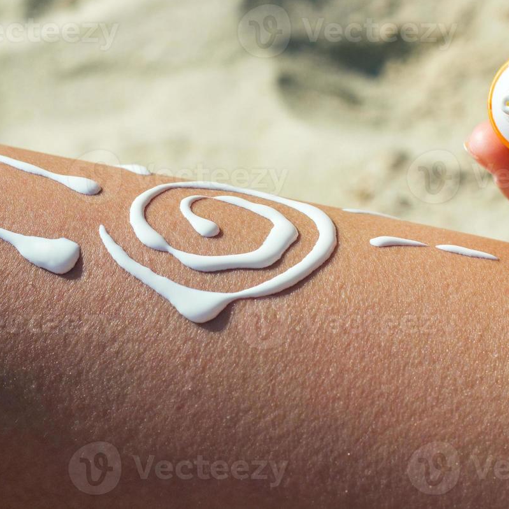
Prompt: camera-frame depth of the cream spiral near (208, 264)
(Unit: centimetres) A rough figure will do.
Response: 36 centimetres

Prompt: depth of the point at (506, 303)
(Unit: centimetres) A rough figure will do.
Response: 37 centimetres

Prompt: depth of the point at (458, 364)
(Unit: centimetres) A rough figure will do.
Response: 35 centimetres

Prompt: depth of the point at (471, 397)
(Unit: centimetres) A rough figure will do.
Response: 35 centimetres

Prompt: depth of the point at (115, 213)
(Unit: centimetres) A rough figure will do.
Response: 37 centimetres

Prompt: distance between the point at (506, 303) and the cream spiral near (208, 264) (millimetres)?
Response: 91 millimetres

